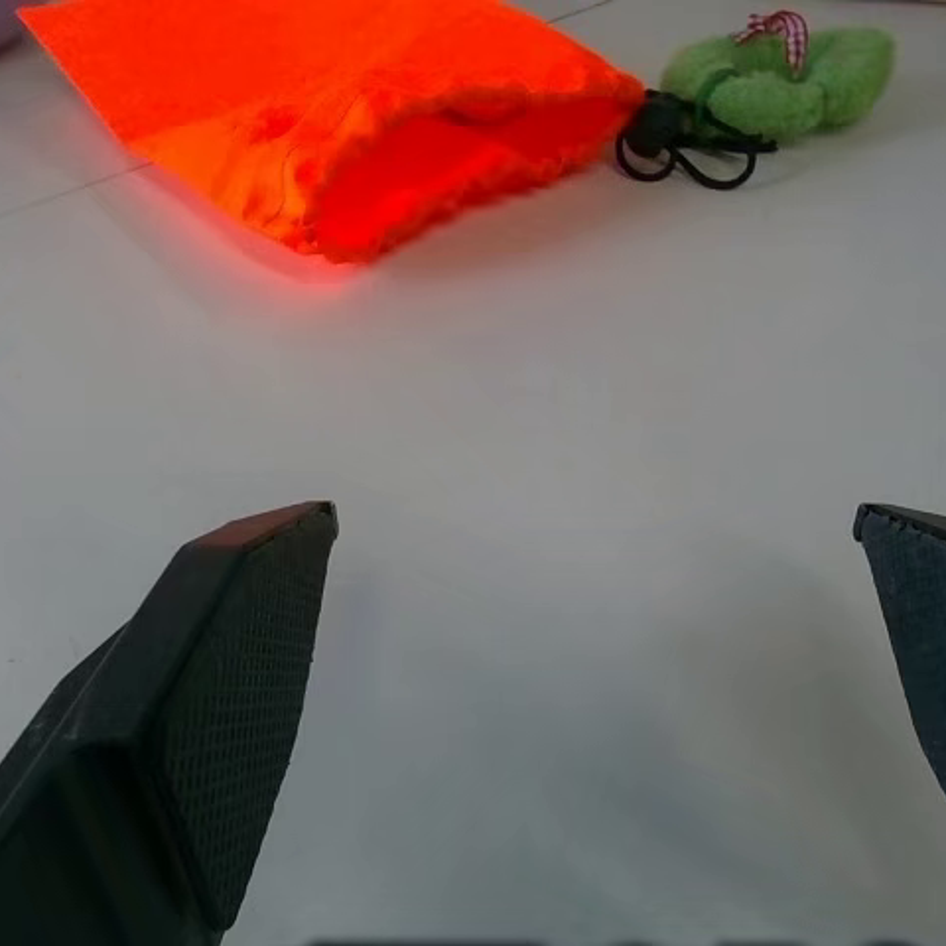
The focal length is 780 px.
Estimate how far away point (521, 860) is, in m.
0.106
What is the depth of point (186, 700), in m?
0.062
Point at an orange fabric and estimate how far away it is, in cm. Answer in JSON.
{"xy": [339, 123], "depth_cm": 19.7}
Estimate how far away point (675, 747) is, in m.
0.114
